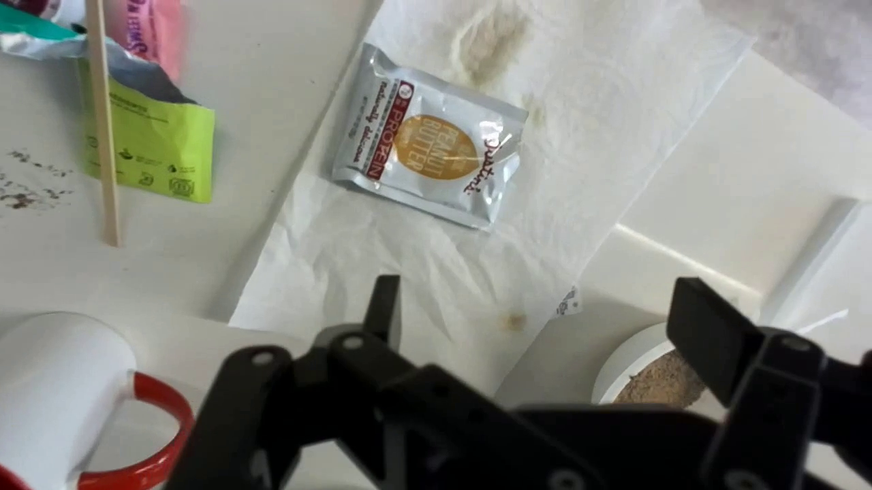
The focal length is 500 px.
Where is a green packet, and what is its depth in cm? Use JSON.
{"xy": [150, 150], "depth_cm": 24.0}
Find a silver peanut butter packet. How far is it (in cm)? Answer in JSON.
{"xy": [436, 143], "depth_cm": 26.6}
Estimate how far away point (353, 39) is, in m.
0.25
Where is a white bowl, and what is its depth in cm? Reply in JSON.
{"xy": [612, 378], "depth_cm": 29.4}
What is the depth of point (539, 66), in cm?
26.8
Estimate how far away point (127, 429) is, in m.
0.29
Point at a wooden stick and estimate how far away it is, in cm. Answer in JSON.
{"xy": [102, 136], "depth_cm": 23.3}
